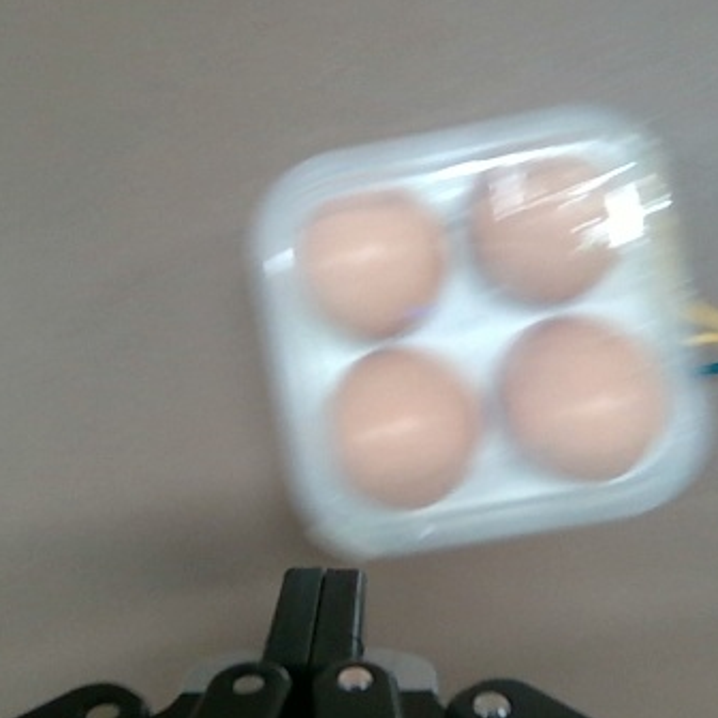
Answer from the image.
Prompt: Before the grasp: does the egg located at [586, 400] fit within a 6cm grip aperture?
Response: Yes

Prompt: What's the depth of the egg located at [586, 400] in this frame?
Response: 20cm

